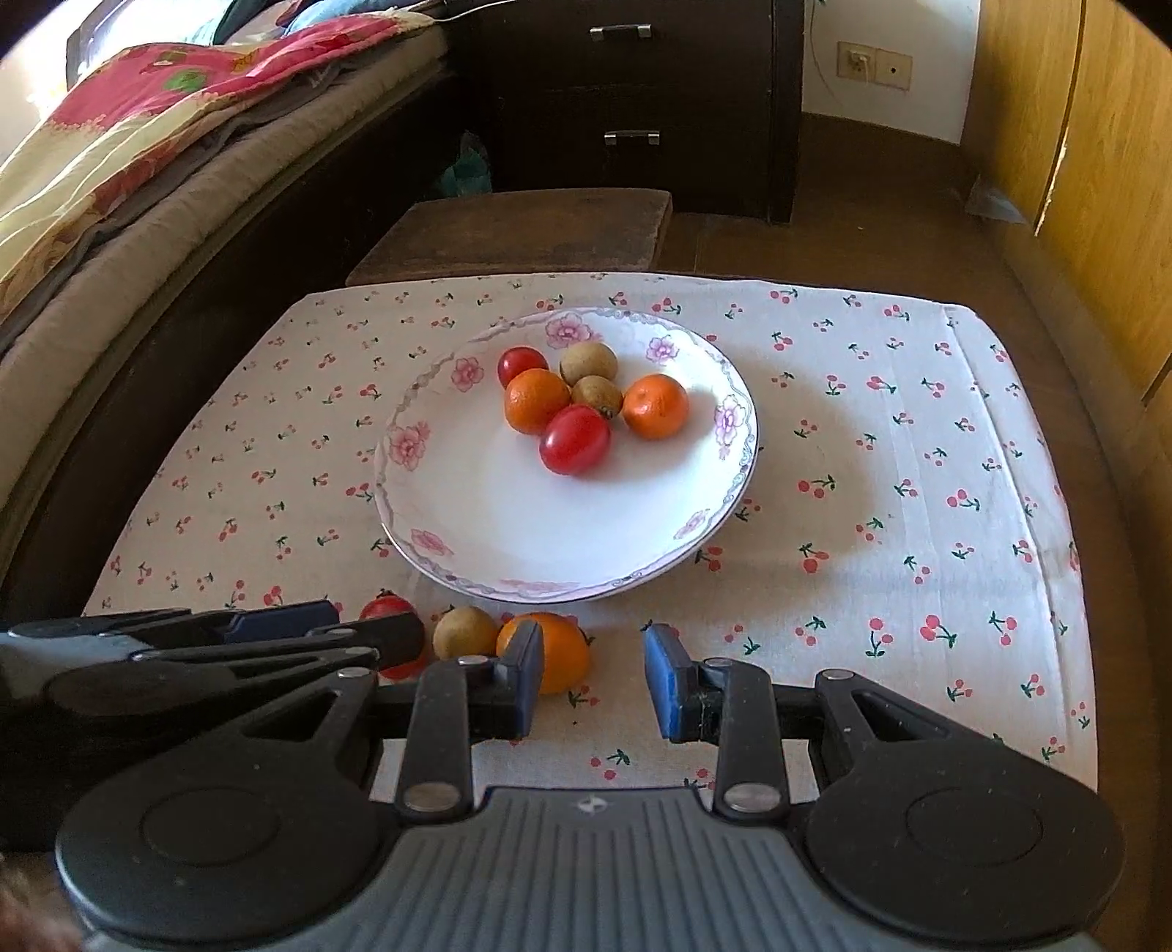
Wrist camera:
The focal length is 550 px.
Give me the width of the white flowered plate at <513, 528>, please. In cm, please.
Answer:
My estimate is 18.2 cm.
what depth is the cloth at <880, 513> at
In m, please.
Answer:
0.239 m, roughly.
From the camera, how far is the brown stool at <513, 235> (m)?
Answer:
It's about 0.432 m away.
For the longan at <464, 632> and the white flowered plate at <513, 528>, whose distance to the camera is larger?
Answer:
That would be the white flowered plate.
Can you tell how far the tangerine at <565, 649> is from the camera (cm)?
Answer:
About 20.0 cm.
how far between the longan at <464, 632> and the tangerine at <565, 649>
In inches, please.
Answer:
I get 1.7 in.
